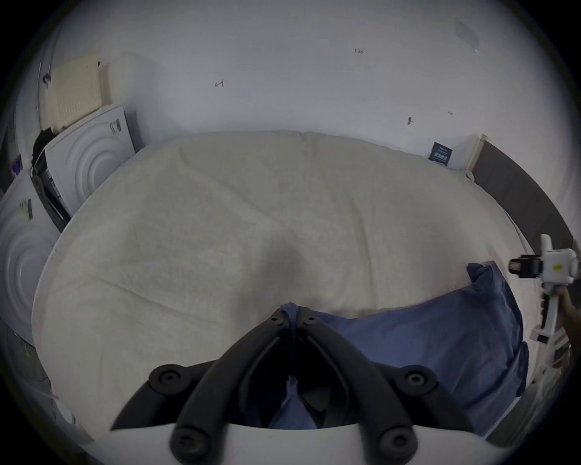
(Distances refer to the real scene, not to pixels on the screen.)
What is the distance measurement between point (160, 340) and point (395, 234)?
1.347 ft

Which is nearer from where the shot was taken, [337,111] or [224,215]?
[224,215]

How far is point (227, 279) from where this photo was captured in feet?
0.703

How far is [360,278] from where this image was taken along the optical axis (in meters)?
0.225

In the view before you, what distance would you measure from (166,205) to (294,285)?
31.4 centimetres

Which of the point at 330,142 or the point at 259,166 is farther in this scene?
the point at 330,142

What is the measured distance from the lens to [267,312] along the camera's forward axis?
0.624ft

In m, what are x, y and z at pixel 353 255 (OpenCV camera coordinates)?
(0.095, 0.034, 0.252)

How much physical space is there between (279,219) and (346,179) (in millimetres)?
229

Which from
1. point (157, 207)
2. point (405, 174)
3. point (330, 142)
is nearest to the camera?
point (157, 207)

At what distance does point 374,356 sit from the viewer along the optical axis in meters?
0.154

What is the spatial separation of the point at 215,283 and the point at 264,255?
0.080 metres

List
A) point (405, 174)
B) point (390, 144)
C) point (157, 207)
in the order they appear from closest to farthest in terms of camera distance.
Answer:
point (157, 207), point (405, 174), point (390, 144)

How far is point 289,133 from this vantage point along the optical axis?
0.681 meters

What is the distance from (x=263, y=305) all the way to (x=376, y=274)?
6.55 inches

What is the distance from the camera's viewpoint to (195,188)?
1.141 ft

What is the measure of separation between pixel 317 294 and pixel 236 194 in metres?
0.246

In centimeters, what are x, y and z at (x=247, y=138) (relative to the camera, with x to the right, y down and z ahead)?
(-17.3, -37.3, 60.4)

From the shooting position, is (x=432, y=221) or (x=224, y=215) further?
(x=432, y=221)

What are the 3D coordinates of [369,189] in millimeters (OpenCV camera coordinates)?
(192, -106, 386)

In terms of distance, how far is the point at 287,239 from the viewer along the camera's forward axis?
0.263 m

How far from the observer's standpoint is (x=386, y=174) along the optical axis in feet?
1.533

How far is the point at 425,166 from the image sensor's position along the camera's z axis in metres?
0.619
